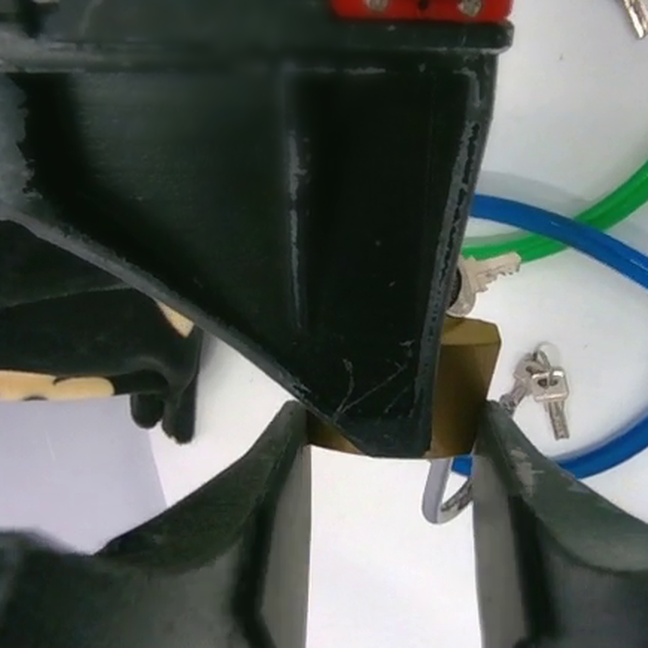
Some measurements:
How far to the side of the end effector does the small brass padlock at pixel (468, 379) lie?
Right: 0.6 inches.

